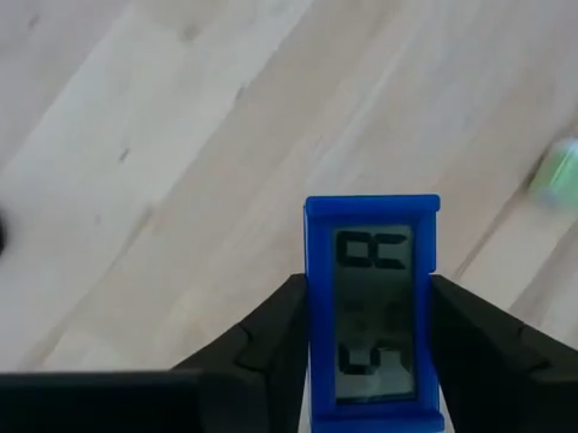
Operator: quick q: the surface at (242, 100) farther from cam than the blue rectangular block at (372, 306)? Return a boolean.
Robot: True
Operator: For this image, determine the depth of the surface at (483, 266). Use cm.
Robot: Approximately 25.3 cm
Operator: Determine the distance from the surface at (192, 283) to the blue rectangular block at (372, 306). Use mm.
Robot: Approximately 184 mm
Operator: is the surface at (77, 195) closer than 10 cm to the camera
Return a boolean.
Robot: False
